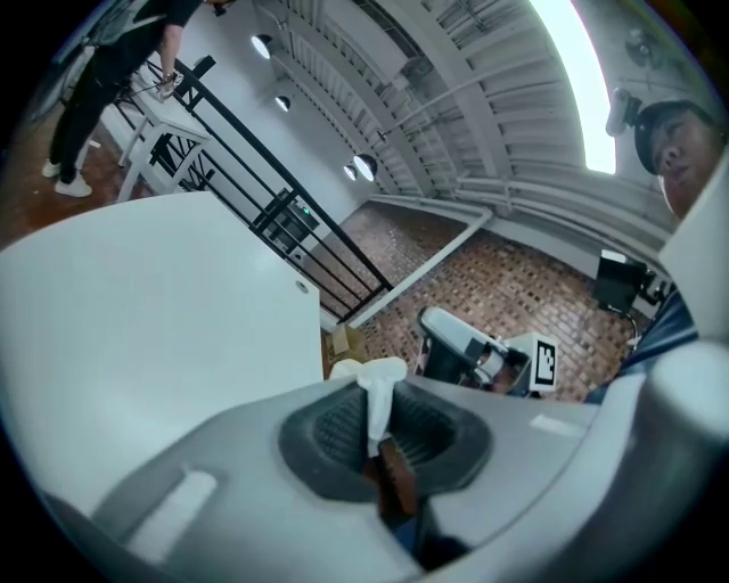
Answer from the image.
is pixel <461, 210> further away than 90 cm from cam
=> yep
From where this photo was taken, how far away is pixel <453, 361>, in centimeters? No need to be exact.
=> about 16 cm
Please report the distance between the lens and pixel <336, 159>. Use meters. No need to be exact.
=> about 4.65 m
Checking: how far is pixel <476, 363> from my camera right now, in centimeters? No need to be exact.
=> about 15 cm
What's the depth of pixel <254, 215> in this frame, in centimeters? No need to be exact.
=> about 448 cm
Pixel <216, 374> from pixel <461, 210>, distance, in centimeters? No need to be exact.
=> about 295 cm
